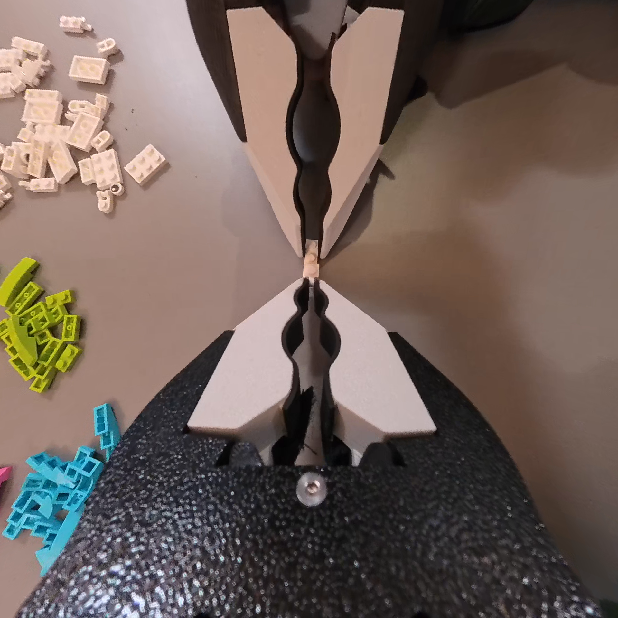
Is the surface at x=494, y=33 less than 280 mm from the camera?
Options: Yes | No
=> Yes
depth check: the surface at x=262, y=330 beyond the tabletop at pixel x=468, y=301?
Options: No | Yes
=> No
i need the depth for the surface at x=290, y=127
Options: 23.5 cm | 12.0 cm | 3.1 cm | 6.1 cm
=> 12.0 cm
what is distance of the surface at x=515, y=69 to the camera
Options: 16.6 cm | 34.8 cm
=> 16.6 cm
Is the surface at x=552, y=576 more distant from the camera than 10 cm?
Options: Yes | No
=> No
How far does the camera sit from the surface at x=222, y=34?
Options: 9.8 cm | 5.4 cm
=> 9.8 cm
